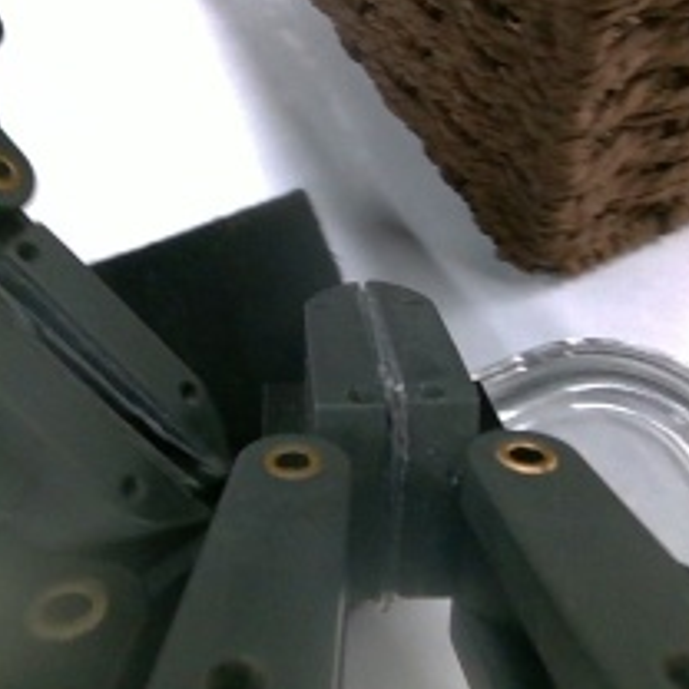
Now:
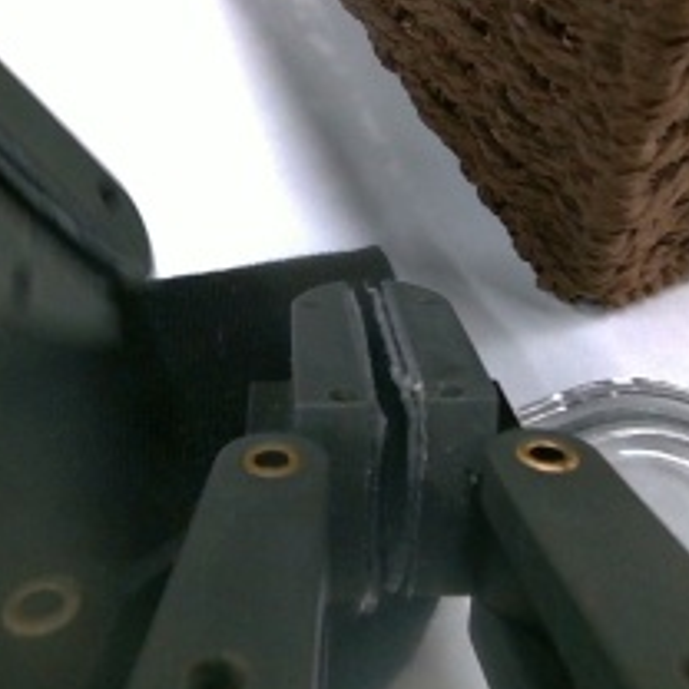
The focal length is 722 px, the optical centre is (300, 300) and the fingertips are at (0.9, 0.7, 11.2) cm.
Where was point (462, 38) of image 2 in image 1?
[418, 26]
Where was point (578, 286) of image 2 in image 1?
[533, 254]
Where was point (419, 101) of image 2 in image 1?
[383, 88]
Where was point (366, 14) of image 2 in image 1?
[331, 8]
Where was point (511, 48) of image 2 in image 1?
[462, 31]
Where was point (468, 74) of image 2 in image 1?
[427, 60]
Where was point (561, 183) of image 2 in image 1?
[512, 156]
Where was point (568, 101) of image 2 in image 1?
[512, 77]
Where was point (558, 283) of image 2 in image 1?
[515, 253]
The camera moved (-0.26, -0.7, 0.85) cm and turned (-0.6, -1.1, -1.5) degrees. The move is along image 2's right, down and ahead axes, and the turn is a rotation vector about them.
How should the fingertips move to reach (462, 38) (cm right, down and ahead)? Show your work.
Match in image 1: (418, 26)
Lens distortion: small
With the camera's turn undone = (418, 26) rotated by (0.6, 1.1, 1.5) degrees = (440, 20)
Shift in x = 440 − 462 = -22 px
Pixels from centre = 440 − 300 = 140 px
Depth = (focal length × move right − pixels from centre × move ahead) / shift = (722 × (-0.26) − 140 × 0.85) / (-22) = (-187.72 − 119) / (-22) = -306.72 / (-22) = 13.9 cm
Right of the camera = (x − centre x) × depth / focal length = (462 − 300) × 13.9 / 722 = 3.1 cm
Down from the camera = (y − centre y) × depth / focal length = (38 − 300) × 13.9 / 722 = -5.0 cm
Offset = (right, down, depth) − fingertips = (3.1, -5.0, 13.9) − (0.9, 0.7, 11.2) = (2.2, -5.7, 2.7) cm
If I closed now, would that point be between the fingertips? no
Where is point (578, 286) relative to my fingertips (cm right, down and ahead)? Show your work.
Match in image 1: (533, 254)
Lens distortion: small
With the camera's turn undone = (533, 254) rotated by (0.6, 1.1, 1.5) degrees = (550, 252)
Shift in y = 252 − 286 = -34 px
Pixels from centre = 252 − 300 = -48 px
Depth = (focal length × move down − pixels from centre × move ahead) / shift = (722 × (-0.7) − (-48) × 0.85) / (-34) = (-505.4 − (-40.8)) / (-34) = -464.6 / (-34) = 13.7 cm
Right of the camera = (x − centre x) × depth / focal length = (578 − 300) × 13.7 / 722 = 5.3 cm
Down from the camera = (y − centre y) × depth / focal length = (286 − 300) × 13.7 / 722 = -0.3 cm
Offset = (right, down, depth) − fingertips = (5.3, -0.3, 13.7) − (0.9, 0.7, 11.2) = (4.4, -1.0, 2.5) cm
If I closed now, would that point be between the fingertips? no
